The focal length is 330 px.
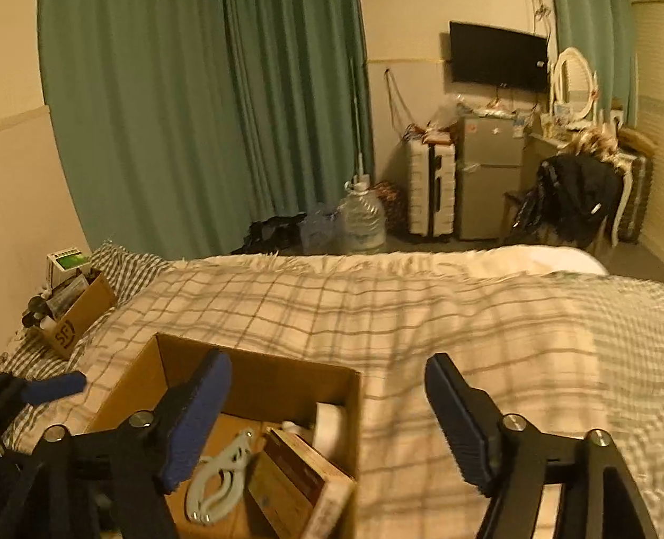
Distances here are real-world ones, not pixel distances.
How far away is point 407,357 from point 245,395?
8.13 inches

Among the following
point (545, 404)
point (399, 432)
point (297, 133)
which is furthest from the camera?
point (297, 133)

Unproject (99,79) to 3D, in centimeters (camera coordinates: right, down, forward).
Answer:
(-84.3, -69.1, 81.5)

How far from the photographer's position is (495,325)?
14.80 inches

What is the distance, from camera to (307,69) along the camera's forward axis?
1.938 meters

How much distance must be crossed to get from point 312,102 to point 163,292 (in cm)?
191.1

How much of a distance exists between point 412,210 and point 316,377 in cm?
175.1

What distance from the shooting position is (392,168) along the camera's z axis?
2216 millimetres

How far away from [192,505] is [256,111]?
2.355m

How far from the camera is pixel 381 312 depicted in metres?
0.488

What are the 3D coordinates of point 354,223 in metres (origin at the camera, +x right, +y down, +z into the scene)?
(0.119, -0.245, 1.745)

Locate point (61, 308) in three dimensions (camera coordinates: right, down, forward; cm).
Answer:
(-56.2, 8.3, 50.5)

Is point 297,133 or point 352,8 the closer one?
point 352,8

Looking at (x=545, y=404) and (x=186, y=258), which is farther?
(x=186, y=258)

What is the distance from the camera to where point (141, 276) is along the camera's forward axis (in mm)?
683

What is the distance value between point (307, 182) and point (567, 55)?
221.6 centimetres

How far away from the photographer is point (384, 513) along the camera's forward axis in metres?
0.244

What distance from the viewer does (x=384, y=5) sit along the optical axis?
1.625 meters

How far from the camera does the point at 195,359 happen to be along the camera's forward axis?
31.2cm

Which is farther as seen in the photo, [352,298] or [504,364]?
[352,298]

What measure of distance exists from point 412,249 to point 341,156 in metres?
0.864

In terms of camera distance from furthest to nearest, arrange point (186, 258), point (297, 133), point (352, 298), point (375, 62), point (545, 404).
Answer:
point (297, 133) → point (375, 62) → point (186, 258) → point (352, 298) → point (545, 404)

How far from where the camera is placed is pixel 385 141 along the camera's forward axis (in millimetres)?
2131
